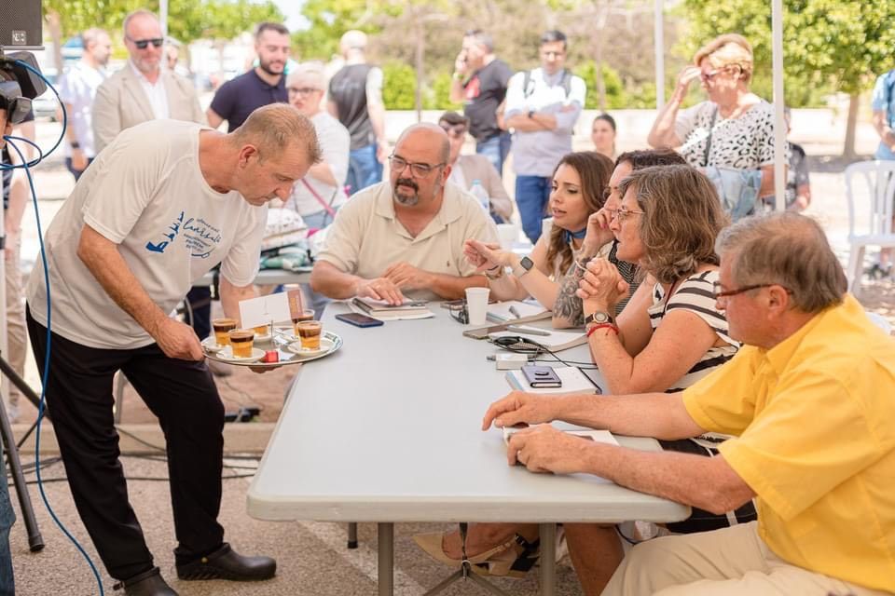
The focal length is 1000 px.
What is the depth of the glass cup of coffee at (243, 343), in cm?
271.1
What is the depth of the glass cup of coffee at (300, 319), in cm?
302.1
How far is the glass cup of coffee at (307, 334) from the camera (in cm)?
276.4
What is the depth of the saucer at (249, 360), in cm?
274.9
